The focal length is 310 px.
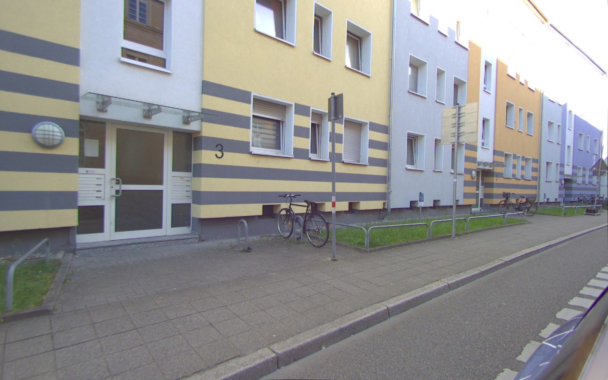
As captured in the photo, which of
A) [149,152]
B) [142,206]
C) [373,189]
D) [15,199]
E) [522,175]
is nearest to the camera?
[15,199]

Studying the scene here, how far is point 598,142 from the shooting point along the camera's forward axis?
92.9ft

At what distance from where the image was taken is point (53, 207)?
4921 millimetres

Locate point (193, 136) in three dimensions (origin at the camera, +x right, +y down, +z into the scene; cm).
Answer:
(-231, -104, 683)

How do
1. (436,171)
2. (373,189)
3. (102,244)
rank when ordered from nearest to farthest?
(102,244) < (373,189) < (436,171)

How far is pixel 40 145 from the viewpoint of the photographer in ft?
15.8

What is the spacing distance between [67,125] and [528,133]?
2285 cm

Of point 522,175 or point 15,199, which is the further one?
point 522,175

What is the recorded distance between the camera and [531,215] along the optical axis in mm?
15067

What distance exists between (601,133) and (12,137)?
40367mm

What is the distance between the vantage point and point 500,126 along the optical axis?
16615mm

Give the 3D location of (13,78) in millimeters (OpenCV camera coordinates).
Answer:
(-4171, -1510, 4580)

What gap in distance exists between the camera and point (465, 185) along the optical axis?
47.4ft

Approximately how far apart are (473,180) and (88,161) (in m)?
15.2

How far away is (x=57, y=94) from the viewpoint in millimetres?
4909

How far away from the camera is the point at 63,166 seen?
4.98 meters

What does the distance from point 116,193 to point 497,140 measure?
17589mm

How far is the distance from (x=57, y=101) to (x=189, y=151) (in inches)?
94.3

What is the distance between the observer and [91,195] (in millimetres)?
5643

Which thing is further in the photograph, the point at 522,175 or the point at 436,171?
the point at 522,175

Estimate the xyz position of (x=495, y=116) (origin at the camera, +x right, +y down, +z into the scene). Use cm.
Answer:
(1016, -350, 1636)

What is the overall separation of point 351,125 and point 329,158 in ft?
5.84

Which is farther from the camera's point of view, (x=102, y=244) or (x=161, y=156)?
(x=161, y=156)
